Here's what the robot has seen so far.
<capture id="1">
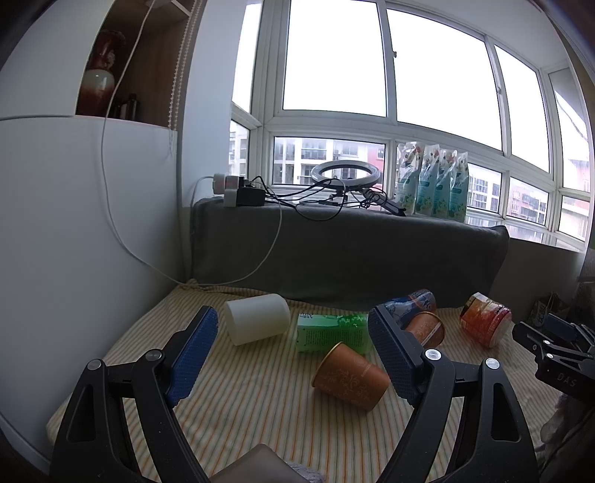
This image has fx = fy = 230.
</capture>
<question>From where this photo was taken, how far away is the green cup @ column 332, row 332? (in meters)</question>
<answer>0.315</answer>
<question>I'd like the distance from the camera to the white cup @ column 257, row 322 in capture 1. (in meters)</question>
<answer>0.333</answer>
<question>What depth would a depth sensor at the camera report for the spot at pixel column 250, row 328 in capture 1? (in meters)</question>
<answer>0.327</answer>
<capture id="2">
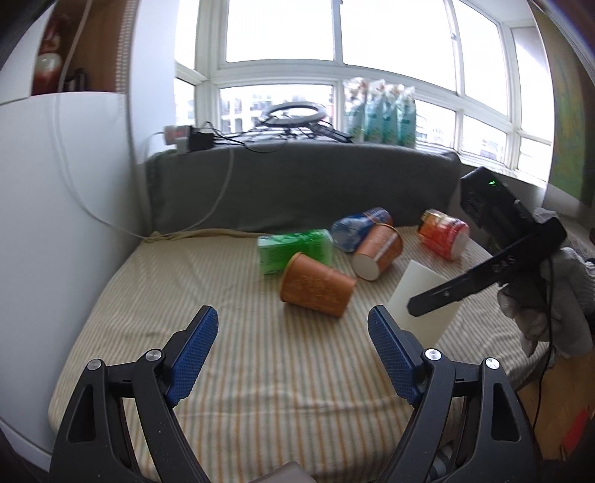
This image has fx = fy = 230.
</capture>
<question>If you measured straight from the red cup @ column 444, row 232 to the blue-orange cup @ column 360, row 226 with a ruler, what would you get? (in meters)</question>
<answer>0.171</answer>
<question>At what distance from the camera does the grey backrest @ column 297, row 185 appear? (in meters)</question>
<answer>0.503</answer>
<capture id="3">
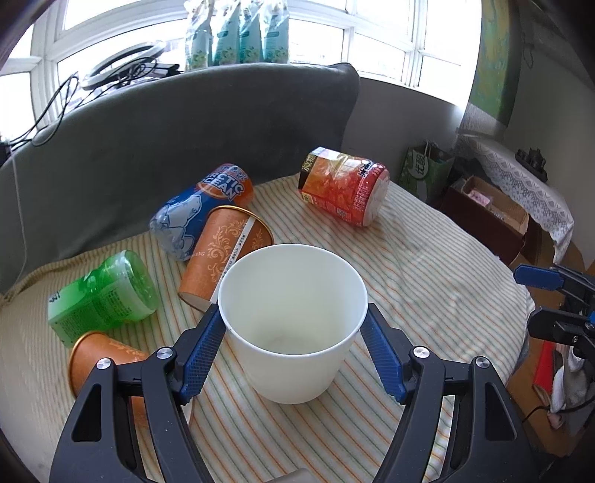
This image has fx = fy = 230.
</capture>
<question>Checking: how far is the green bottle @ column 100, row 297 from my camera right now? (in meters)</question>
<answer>0.136</answer>
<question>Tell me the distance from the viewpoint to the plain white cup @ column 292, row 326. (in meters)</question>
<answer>0.160</answer>
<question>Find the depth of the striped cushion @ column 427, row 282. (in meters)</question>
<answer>0.228</answer>
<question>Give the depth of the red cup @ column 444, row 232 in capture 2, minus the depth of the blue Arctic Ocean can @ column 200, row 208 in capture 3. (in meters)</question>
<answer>0.151</answer>
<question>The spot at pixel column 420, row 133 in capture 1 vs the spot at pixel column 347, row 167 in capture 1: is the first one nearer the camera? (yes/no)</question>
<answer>no</answer>
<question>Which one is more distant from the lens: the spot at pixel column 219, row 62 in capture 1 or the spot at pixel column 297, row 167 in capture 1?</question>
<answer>spot at pixel column 297, row 167 in capture 1</answer>
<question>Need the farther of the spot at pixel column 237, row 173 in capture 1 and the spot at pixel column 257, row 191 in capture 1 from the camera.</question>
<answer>spot at pixel column 237, row 173 in capture 1</answer>
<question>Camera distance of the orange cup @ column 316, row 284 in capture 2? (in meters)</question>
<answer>0.272</answer>
